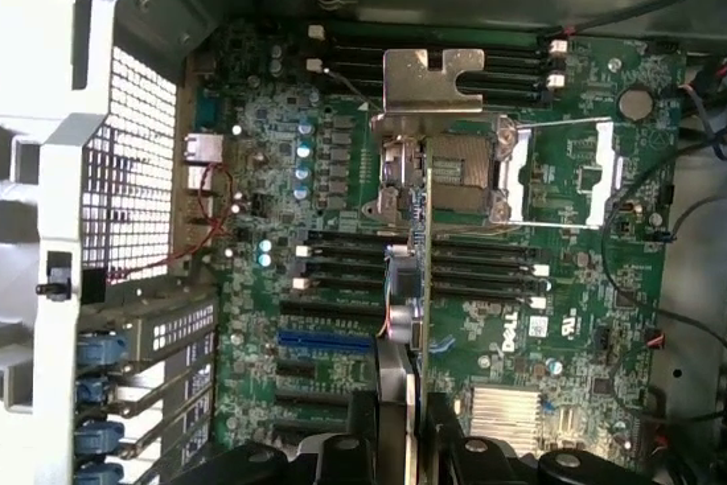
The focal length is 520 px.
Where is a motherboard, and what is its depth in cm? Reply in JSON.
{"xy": [529, 329], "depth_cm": 33.5}
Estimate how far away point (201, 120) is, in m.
0.330
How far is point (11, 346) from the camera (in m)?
0.372
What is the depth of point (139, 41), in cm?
24.6
